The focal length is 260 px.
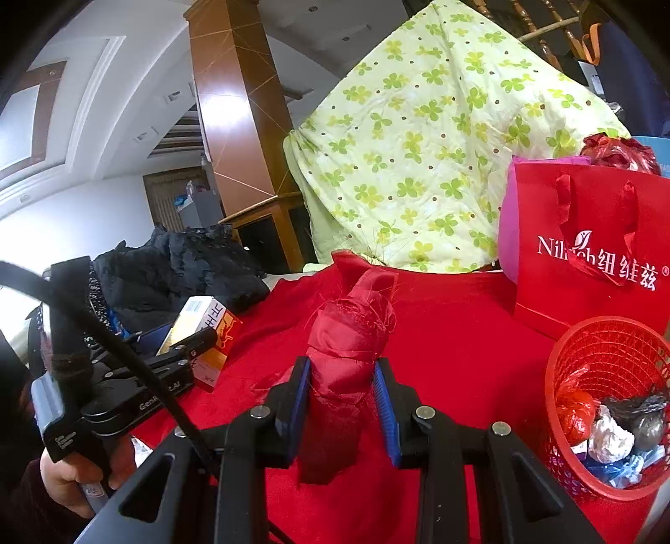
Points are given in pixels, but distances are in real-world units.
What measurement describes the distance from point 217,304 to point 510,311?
59.1 cm

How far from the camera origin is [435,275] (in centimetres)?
86.2

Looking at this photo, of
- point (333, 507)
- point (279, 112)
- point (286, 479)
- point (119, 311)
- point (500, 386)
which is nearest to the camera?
point (333, 507)

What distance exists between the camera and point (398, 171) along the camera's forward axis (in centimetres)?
103.5

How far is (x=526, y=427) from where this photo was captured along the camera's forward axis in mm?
253

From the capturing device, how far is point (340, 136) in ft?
3.576

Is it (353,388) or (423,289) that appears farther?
(423,289)

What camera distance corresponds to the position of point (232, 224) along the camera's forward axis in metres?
1.288

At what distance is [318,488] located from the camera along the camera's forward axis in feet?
0.917

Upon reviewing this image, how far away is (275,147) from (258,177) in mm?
201

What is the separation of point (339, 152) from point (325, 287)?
0.707 metres

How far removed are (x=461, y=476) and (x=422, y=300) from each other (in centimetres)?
68.8

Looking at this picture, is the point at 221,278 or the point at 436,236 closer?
the point at 221,278

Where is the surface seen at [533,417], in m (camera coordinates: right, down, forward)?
(0.281, 0.179, 0.262)

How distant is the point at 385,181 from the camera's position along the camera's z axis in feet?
3.516

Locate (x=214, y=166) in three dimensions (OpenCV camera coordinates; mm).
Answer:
(-708, -724, 1197)

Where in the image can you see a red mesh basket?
(603, 347)

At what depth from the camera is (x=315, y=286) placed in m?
0.896
